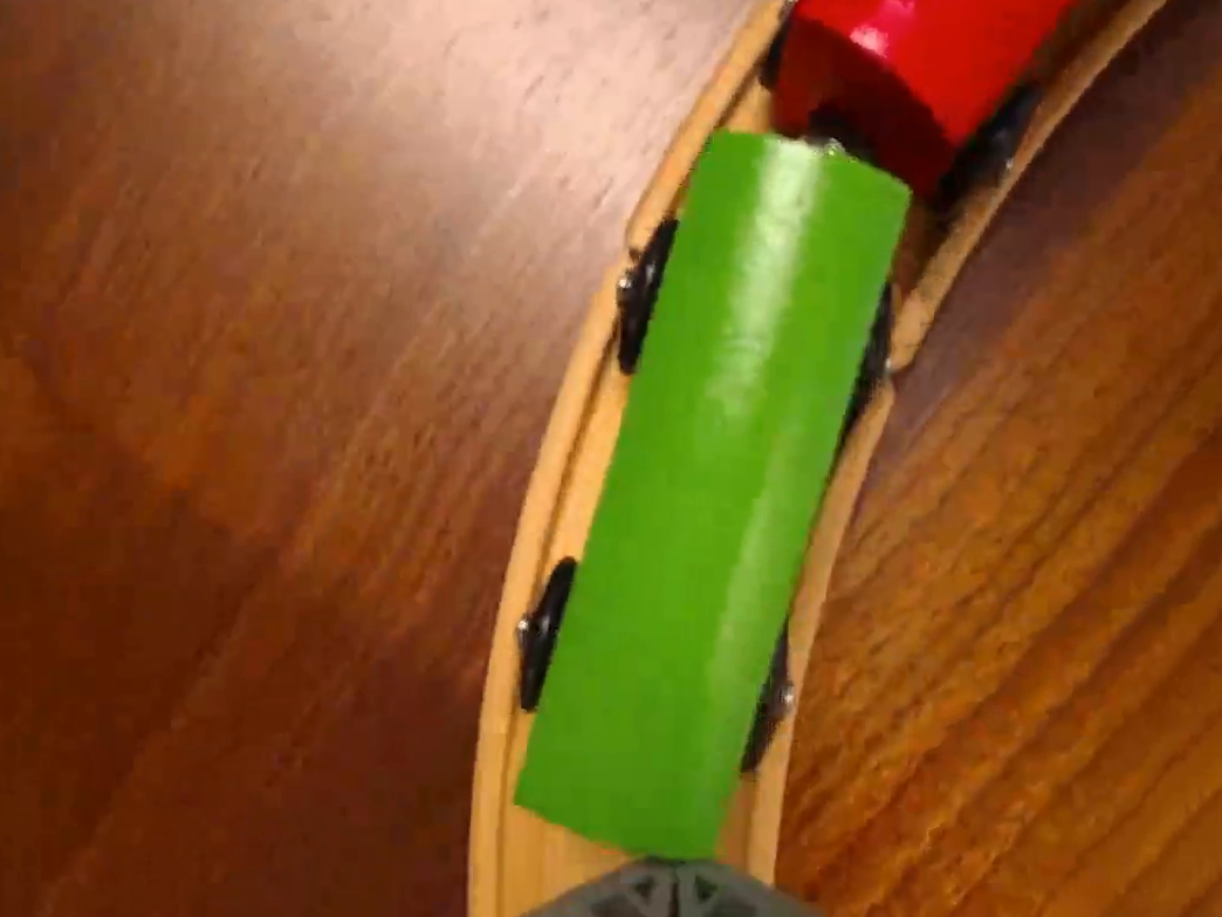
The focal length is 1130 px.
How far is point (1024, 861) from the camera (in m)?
0.158
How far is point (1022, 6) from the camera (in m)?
0.116
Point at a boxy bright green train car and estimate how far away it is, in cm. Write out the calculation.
Location: (650, 641)
Edge pixels: (594, 839), (812, 144)
Span in pixels = sqrt((812 - 594)**2 + (839 - 144)**2) = 728 px
Real span ~ 7.9 cm
Depth = focal length * real span / span in pixels = 1130 * 7.9 / 728 = 12.3 cm
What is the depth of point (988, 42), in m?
0.116
